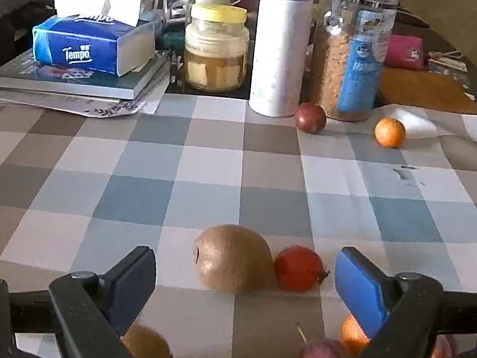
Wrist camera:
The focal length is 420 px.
If the true camera distance of the red tomato seen at 298,268 were mistakenly recorded as the distance of the small orange seen at 388,131, would the recorded value for the small orange seen at 388,131 be too high or too low?
Too low.
Were the two exactly the same model, which would appear bigger in this gripper's view, the red tomato seen at 298,268 or the yellow-lidded jar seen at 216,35?
The red tomato.
If the picture were reflected across its vertical centre line, is the reddish fruit seen at 310,118 then to the left or right of the yellow-lidded jar?
Left.
If I stand where the camera is, which way do I move my hand to go from the small orange seen at 388,131 to the yellow-lidded jar, right or left?
Left.
Would the small orange seen at 388,131 have to move rightward in the image to sit directly above or below the red tomato seen at 298,268?
No.
